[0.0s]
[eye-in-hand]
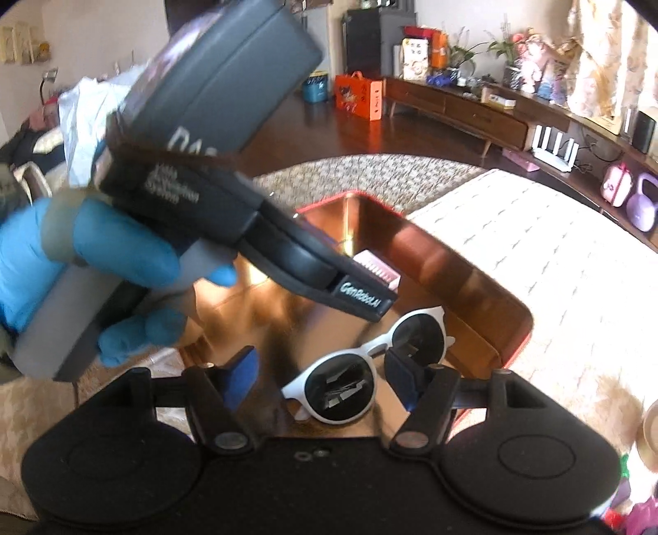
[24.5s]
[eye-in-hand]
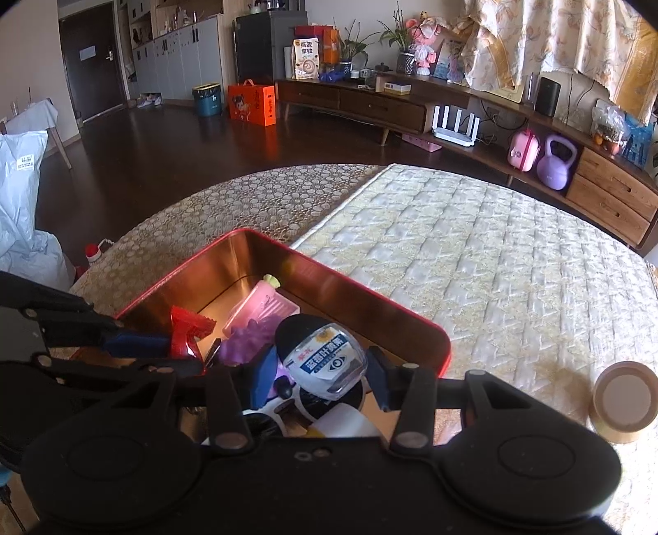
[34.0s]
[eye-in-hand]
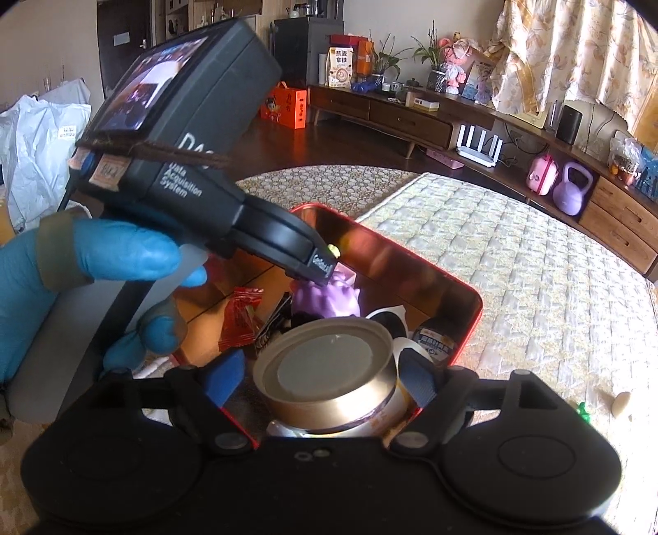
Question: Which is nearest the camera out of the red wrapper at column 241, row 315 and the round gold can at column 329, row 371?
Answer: the round gold can

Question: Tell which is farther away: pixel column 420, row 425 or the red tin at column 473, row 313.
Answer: the red tin at column 473, row 313

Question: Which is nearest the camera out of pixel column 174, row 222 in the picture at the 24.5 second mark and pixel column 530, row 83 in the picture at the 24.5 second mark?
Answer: pixel column 174, row 222 in the picture at the 24.5 second mark

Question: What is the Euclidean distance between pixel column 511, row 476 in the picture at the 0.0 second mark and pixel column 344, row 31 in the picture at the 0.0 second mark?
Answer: approx. 2.89 m

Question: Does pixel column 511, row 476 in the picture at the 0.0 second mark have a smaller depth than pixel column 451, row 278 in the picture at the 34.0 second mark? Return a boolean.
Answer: true

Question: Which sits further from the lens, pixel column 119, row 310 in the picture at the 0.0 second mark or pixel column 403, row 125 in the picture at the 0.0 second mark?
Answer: pixel column 403, row 125 in the picture at the 0.0 second mark

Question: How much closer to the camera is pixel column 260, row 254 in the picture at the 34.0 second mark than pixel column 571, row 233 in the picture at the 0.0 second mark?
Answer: 0.22 m

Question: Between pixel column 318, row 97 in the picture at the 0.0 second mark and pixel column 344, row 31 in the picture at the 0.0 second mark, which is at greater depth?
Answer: pixel column 318, row 97 in the picture at the 0.0 second mark

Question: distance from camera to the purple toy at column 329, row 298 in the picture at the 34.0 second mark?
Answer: approx. 0.21 m

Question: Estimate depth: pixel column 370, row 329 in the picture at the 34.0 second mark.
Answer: approx. 0.14 m

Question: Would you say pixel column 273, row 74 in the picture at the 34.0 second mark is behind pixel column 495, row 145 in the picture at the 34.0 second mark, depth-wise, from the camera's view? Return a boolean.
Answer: false

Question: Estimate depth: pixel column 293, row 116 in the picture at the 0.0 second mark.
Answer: approx. 2.22 m

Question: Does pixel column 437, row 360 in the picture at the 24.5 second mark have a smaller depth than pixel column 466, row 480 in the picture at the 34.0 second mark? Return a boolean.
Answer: false

